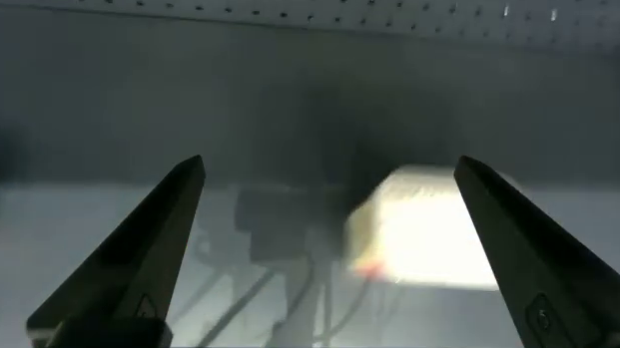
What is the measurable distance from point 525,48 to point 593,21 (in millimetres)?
56

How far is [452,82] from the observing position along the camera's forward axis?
0.327 m

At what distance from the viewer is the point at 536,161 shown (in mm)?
308

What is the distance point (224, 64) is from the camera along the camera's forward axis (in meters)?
0.300

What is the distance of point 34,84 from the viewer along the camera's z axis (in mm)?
272

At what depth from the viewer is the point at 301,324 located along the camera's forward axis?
9.20 inches

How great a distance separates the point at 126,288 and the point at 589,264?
0.108 metres

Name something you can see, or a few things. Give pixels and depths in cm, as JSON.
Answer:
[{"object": "tub", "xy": [427, 229], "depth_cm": 18.6}]

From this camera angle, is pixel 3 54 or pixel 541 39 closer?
pixel 3 54

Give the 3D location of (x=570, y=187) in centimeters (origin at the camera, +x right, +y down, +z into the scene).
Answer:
(23.9, 1.3, 30.2)

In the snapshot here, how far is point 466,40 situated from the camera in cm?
34.3

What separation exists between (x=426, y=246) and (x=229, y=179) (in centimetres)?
15.8

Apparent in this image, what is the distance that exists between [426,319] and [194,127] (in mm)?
240

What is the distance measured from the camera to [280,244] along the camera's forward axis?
0.826ft

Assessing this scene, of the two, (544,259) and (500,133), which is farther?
(500,133)

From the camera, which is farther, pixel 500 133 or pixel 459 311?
pixel 500 133

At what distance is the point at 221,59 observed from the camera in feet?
0.992

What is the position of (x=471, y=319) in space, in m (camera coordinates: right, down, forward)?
(0.123, 0.111, 0.249)
